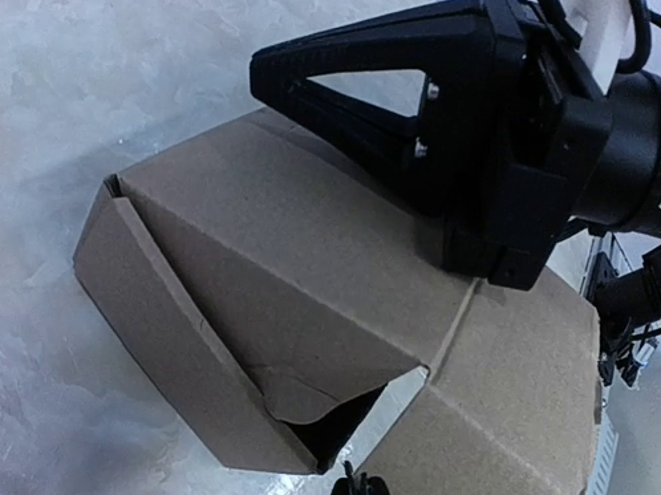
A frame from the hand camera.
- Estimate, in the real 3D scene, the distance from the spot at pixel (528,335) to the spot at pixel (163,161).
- Roughly 12 centimetres.
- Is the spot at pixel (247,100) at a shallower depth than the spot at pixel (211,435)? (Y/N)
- N.
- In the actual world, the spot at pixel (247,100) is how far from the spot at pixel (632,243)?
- Roughly 63 centimetres.
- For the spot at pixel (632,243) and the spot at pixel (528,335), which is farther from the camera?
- The spot at pixel (632,243).
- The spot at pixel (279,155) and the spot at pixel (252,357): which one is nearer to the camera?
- The spot at pixel (252,357).
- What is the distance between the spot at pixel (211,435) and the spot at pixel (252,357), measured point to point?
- Roughly 5 centimetres.
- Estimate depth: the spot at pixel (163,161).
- Roughly 14 centimetres.
